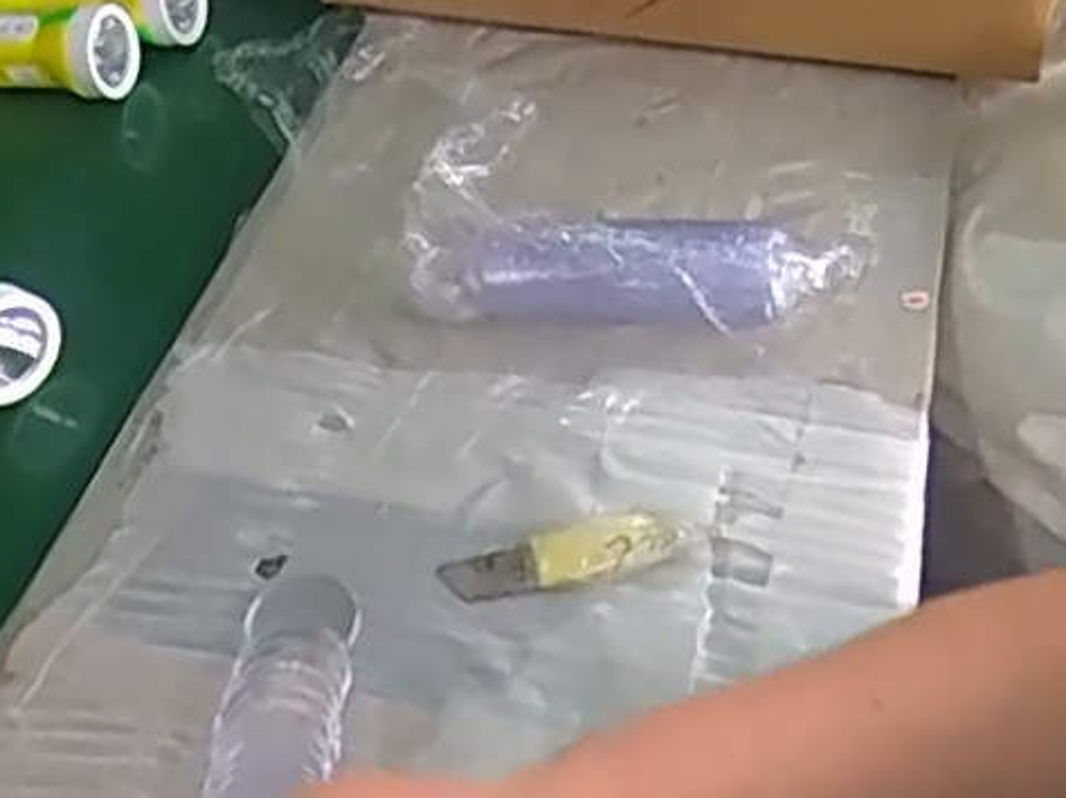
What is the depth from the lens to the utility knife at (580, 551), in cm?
52.7
